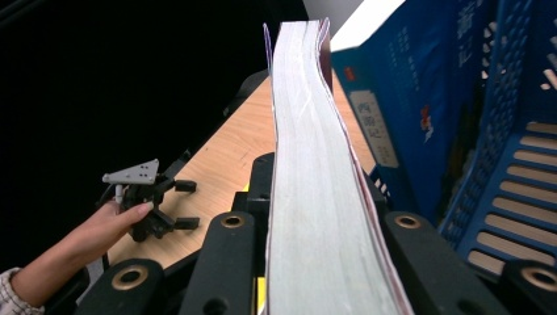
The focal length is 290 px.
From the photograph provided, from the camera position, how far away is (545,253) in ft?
0.868

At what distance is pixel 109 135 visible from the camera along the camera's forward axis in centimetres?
134.3

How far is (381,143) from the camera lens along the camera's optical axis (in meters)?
0.235

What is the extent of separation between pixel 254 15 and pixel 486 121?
5.520 ft

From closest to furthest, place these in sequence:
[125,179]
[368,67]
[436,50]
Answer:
[368,67]
[436,50]
[125,179]

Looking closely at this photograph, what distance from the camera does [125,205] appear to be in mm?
461

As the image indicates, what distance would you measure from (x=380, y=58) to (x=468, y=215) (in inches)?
8.38

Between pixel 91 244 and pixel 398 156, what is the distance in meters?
0.459

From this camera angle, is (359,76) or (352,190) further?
(359,76)

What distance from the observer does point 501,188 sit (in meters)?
0.316

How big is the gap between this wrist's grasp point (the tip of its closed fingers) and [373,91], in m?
0.116

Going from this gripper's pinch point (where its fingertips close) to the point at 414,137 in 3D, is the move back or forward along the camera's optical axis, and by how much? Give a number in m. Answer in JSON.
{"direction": "forward", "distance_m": 0.130}

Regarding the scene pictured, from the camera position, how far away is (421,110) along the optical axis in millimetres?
242

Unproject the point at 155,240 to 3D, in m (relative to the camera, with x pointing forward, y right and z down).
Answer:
(0.527, -0.226, 0.155)

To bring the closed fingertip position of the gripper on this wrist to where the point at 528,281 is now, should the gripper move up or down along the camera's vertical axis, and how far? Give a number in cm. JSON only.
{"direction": "down", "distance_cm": 1.9}

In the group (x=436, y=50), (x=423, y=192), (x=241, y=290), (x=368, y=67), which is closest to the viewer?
(x=241, y=290)

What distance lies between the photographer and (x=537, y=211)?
0.288 m

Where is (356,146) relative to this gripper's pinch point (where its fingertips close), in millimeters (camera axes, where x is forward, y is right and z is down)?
(347, 118, -24)

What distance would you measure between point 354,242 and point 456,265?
0.071 feet

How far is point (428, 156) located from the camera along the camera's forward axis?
26.8 cm

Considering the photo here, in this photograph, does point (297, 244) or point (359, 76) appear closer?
point (297, 244)

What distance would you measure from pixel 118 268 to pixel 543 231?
367mm

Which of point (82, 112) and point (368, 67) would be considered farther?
point (82, 112)

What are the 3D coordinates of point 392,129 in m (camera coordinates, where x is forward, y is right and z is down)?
(0.218, 0.088, -0.022)

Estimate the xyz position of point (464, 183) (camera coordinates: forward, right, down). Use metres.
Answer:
(0.247, 0.163, 0.022)

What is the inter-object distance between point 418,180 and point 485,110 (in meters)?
0.079

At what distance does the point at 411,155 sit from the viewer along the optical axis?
0.804ft
